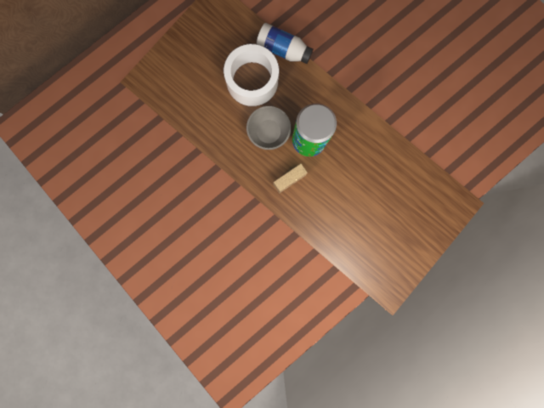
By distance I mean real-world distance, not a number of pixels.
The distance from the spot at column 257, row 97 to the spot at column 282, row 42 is 115 mm.
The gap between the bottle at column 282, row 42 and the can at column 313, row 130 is 111 mm.
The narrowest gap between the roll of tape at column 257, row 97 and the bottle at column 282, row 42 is 9 mm.
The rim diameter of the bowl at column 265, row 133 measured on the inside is 77 mm.
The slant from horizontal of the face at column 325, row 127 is 0°.
